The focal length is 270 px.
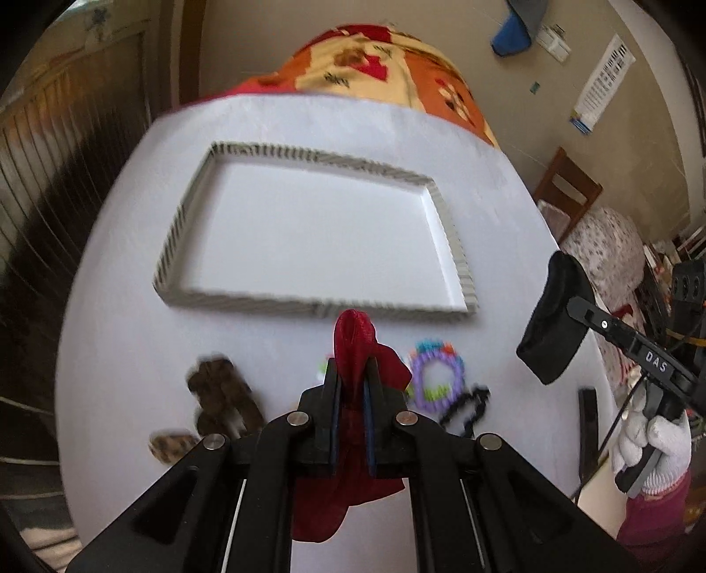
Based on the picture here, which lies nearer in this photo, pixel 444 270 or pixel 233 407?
pixel 233 407

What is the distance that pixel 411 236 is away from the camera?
0.36m

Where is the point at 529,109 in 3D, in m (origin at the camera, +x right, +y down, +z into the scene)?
(0.641, -0.679, 0.651)

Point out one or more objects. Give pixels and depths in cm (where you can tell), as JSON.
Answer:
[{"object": "black twisted hair tie", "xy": [468, 406]}, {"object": "dark red fabric scrunchie", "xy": [353, 343], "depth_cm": 10.3}, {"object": "black scrunchie", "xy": [553, 317], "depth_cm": 17.6}, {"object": "brown patterned scrunchie", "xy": [220, 392], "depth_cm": 18.6}, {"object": "spotted clip", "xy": [172, 444], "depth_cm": 13.4}, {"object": "wooden chair", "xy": [569, 185], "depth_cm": 81.3}]

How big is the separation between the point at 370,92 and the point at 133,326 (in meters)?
0.53

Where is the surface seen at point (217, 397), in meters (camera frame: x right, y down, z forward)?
(-0.107, 0.080, 0.183)

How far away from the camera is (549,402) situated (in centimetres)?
30.5

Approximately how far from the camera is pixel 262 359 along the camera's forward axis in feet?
0.75

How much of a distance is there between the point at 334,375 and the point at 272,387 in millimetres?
149

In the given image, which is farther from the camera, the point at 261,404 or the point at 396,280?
the point at 396,280

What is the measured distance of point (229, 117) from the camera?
0.33 metres

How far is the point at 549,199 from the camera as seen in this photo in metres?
0.86

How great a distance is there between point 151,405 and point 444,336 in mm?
312

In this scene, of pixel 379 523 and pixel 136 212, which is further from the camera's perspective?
pixel 136 212

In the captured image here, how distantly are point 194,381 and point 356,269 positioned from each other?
0.669 feet

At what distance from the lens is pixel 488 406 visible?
10.76 inches

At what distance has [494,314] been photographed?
342mm

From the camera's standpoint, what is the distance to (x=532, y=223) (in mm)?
521
